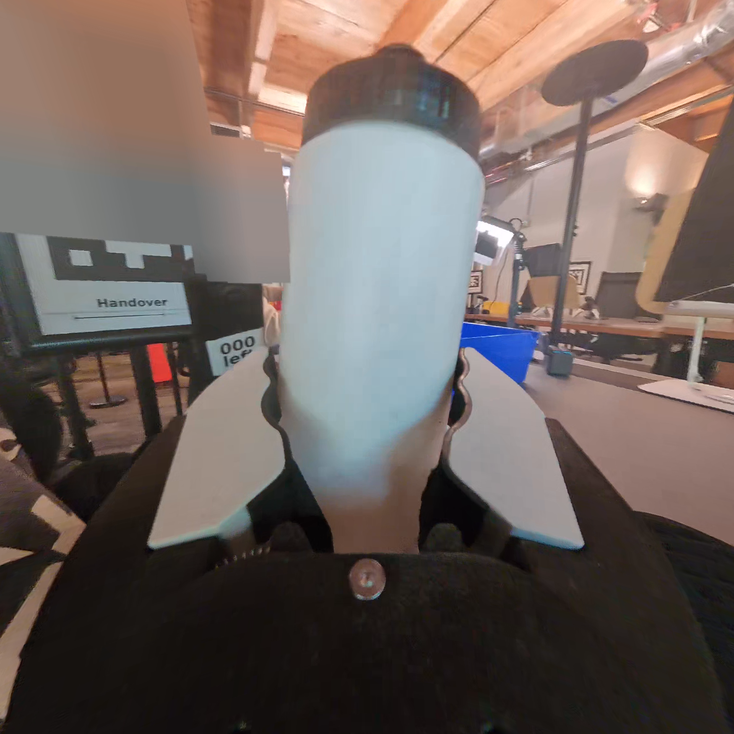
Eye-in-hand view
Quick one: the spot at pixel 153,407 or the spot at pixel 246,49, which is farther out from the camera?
spot at pixel 246,49

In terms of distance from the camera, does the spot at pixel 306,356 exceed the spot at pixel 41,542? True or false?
false

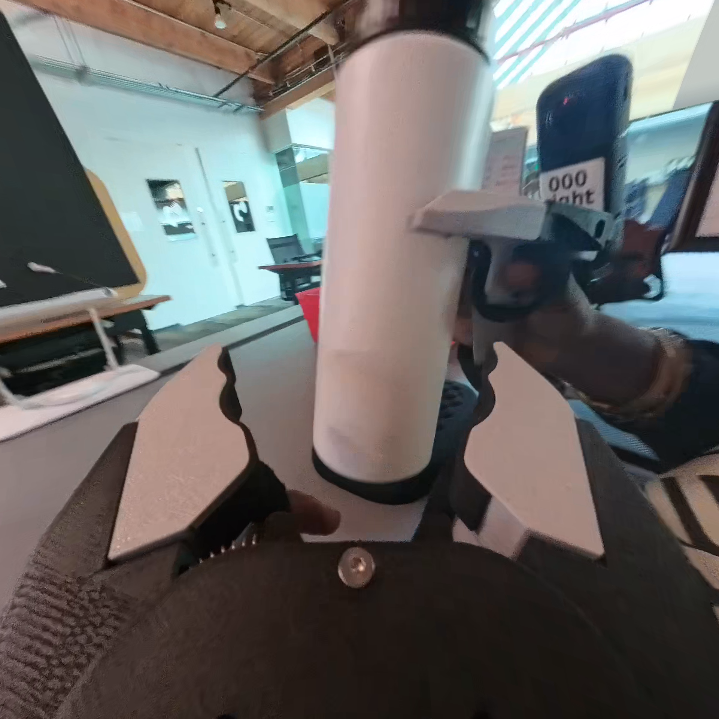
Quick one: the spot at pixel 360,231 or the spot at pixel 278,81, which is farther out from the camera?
spot at pixel 278,81

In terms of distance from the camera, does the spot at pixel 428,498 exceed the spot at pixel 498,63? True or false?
false

